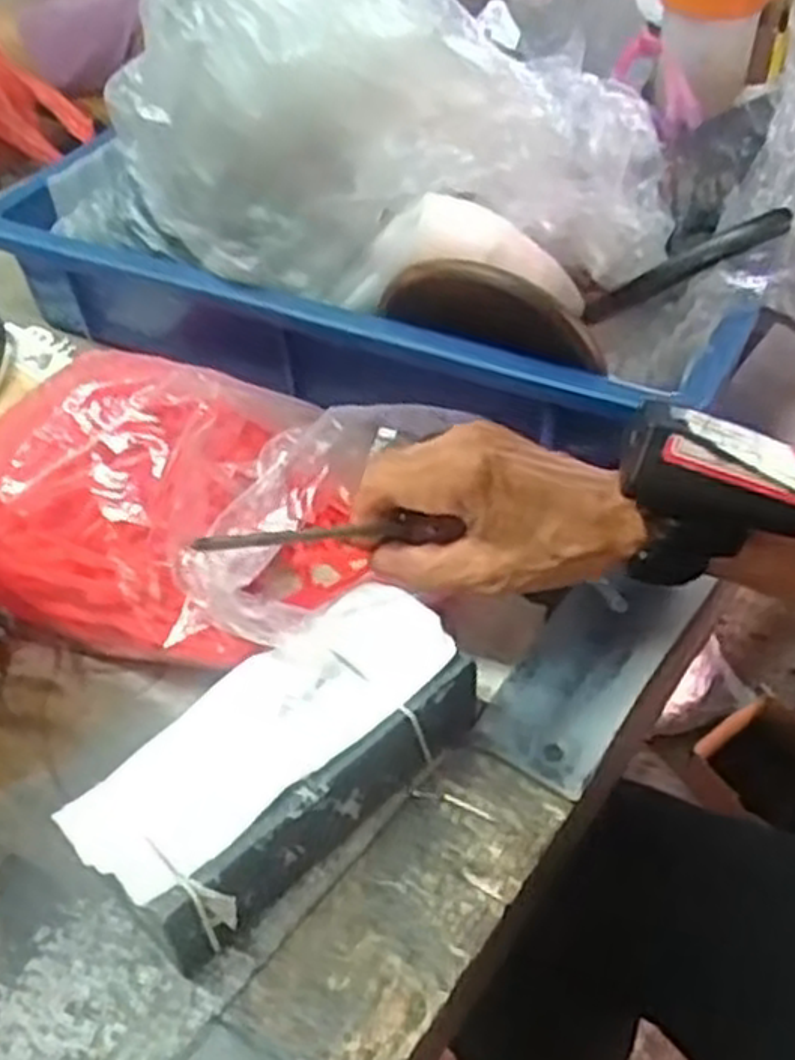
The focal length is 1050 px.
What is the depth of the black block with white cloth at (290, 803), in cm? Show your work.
Opposite edges: (123, 892), (440, 618)
Physical size ≈ 16.2 cm
Size in the image = √((440 - 123)² + (892 - 618)²) = 419 px
Distance = focal length × physical size / size in the image = 1050 × 16.2 / 419 = 40.6 cm
